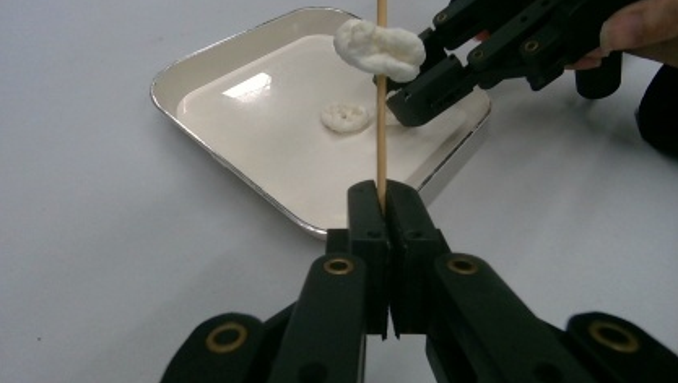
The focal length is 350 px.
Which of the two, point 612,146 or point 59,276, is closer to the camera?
point 59,276

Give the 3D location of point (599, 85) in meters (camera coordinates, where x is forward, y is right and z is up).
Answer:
(0.215, 0.161, 0.066)

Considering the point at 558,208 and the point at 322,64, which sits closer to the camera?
the point at 558,208

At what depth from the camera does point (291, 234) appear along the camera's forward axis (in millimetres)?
159

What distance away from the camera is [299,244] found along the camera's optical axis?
0.514 ft

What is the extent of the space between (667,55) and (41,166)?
0.992 ft

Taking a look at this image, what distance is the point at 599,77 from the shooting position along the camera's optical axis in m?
0.210

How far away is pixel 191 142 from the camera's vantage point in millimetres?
187

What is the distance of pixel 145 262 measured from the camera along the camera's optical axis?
0.475 ft

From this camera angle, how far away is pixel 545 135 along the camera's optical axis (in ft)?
0.719

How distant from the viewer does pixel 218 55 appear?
21.3 centimetres

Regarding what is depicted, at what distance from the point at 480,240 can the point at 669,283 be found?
0.089 meters

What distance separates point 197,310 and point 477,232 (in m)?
0.128

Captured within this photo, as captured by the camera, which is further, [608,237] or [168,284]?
[608,237]

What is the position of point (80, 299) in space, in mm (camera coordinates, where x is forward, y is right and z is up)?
(133, -98, -41)

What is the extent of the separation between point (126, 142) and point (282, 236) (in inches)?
3.92

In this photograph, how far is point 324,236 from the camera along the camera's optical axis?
149 millimetres

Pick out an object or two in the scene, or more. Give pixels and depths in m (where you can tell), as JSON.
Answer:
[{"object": "tray", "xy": [243, 51], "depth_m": 0.223}, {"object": "wooden skewer", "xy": [382, 117]}]
